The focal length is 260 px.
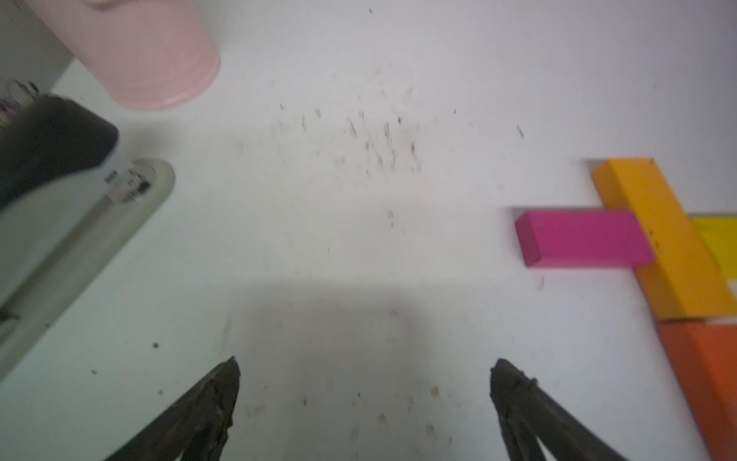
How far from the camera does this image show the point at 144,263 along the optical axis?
0.492 feet

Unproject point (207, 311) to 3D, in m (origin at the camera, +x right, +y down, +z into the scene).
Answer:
(-0.084, 0.042, 0.139)

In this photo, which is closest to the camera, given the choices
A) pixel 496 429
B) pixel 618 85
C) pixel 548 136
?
pixel 496 429

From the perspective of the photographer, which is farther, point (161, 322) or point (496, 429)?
point (161, 322)

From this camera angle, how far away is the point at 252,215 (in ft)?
0.539

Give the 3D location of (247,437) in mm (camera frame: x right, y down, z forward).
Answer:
(-52, 88, 115)

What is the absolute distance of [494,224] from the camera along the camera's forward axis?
16.0cm

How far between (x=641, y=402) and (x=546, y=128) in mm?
163

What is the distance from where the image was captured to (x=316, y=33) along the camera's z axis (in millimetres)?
250

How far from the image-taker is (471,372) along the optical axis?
4.96 inches

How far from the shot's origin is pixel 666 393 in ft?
0.397

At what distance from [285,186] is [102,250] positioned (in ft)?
0.343

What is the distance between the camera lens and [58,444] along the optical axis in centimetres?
11.5

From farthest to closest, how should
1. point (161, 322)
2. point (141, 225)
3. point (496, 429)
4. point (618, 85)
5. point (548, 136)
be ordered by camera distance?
1. point (618, 85)
2. point (548, 136)
3. point (141, 225)
4. point (161, 322)
5. point (496, 429)

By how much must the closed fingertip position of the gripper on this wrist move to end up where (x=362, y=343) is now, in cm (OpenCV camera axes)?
(-0.1, 0.5, 3.6)

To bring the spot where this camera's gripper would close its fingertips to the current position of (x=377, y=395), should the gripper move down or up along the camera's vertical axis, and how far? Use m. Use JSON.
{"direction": "down", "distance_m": 0.024}

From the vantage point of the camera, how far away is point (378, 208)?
0.166 m

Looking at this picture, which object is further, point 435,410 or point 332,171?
point 332,171

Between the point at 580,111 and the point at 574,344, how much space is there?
0.556 ft

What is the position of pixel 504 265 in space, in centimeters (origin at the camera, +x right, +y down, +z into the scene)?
(8.0, 2.0, 14.9)

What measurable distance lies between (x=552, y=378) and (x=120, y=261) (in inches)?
9.42

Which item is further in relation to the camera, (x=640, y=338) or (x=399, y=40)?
(x=399, y=40)

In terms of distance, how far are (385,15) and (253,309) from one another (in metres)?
0.285

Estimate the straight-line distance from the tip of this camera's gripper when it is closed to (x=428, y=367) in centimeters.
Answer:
4.7

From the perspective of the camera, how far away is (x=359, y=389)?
0.404ft

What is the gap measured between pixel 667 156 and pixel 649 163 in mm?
44

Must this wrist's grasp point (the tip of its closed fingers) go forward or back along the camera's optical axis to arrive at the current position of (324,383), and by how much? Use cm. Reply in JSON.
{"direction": "forward", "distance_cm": 2.9}
